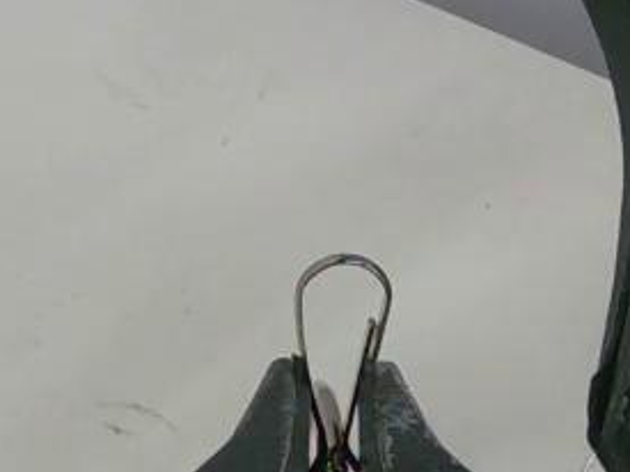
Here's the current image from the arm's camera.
point (434,317) depth (from camera): 54.7 cm
depth reading for point (294,262): 57.2 cm
distance from camera to point (56,134): 64.3 cm
farther of point (37,250) and point (200,450): Point (37,250)
